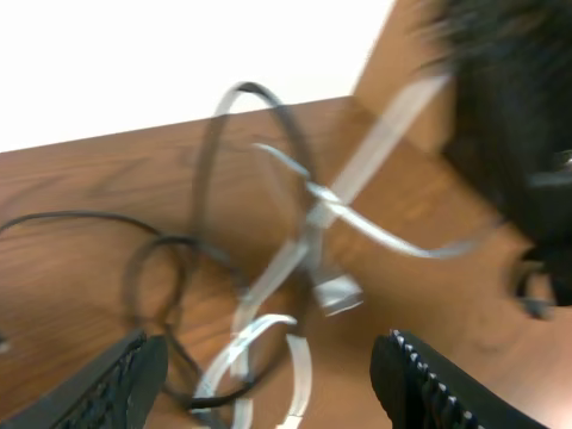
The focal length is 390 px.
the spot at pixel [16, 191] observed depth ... 42.1 cm
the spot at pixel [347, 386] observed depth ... 39.8 cm
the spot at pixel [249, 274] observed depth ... 45.6 cm
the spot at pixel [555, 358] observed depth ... 54.6 cm
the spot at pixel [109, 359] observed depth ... 7.2 cm
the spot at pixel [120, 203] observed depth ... 46.3 cm
